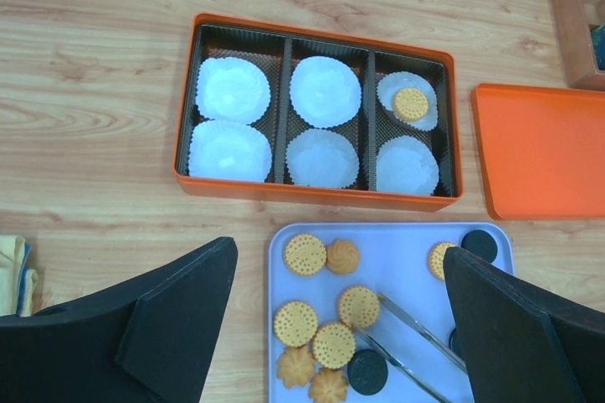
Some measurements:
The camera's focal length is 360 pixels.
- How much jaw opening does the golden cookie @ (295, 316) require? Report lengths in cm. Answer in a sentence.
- The breadth of the golden cookie @ (295, 316) is about 4.7 centimeters.
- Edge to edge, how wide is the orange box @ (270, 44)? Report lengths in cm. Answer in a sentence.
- For the orange box @ (270, 44), the width is 21.2 centimeters.
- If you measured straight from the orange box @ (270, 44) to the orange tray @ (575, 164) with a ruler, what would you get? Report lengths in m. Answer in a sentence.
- Between the orange box @ (270, 44) and the orange tray @ (575, 164), the distance is 0.468 meters.
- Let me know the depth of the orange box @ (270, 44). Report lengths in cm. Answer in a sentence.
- The orange box @ (270, 44) has a depth from the camera of 44.1 centimeters.
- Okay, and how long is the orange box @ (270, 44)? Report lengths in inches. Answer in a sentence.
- The longest visible dimension of the orange box @ (270, 44) is 12.8 inches.
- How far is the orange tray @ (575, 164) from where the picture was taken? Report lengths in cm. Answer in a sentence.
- The orange tray @ (575, 164) has a depth from the camera of 53.8 centimeters.
